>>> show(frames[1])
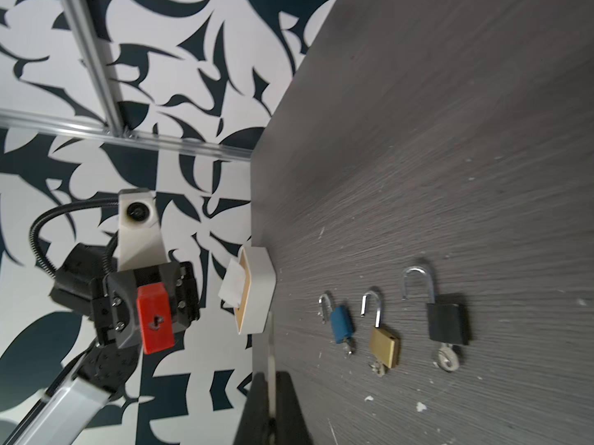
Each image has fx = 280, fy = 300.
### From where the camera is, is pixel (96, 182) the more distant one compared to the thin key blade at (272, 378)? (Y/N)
Y.

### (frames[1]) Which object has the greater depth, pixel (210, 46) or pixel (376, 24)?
pixel (210, 46)

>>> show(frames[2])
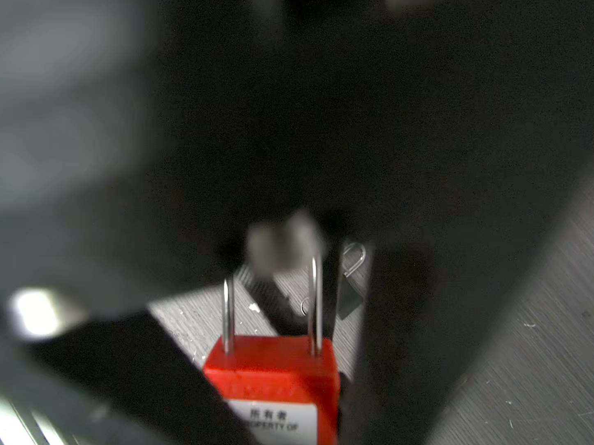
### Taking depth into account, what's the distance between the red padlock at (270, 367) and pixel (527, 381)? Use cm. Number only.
32.7

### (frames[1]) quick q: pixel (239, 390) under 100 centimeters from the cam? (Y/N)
Y.

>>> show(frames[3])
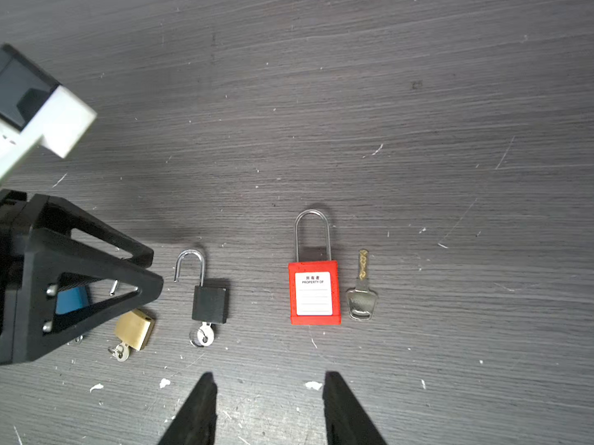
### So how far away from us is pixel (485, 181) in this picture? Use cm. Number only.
23.0

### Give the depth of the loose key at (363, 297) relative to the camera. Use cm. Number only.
22.7

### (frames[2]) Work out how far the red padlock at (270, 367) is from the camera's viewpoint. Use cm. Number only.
7.8

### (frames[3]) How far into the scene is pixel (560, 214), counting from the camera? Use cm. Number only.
21.9

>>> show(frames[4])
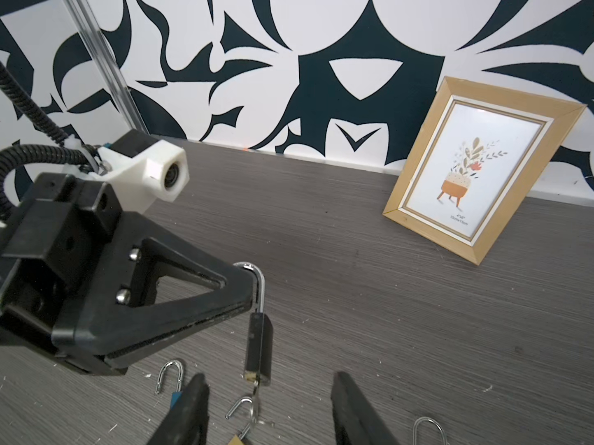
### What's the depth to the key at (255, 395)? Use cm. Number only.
30.4

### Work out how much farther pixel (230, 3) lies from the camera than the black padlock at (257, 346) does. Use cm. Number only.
34.4

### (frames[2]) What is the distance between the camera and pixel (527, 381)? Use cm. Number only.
28.7

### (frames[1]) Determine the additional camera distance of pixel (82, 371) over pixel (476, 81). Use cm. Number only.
8.3

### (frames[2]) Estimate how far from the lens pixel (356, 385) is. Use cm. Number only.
5.3

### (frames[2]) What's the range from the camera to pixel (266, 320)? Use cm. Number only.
26.1

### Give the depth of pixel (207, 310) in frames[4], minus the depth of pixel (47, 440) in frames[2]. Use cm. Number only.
-8.1

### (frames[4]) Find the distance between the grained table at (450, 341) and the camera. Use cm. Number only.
34.1

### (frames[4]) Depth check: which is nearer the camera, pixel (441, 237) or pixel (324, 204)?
pixel (441, 237)

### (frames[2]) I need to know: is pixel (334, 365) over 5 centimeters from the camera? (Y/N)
Y.

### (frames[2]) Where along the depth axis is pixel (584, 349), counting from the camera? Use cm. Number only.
29.9

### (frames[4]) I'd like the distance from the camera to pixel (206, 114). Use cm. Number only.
65.7

